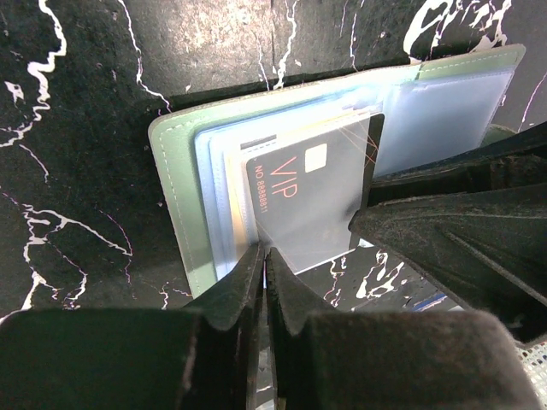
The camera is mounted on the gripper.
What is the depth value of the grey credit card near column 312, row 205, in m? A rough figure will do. 0.14 metres
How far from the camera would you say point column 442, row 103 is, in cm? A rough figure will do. 14 centimetres
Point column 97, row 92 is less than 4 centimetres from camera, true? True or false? false
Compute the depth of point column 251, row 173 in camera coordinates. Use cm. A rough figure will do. 12 centimetres
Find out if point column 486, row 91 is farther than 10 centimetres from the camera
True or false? true
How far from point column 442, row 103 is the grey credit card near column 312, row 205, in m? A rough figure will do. 0.07 metres
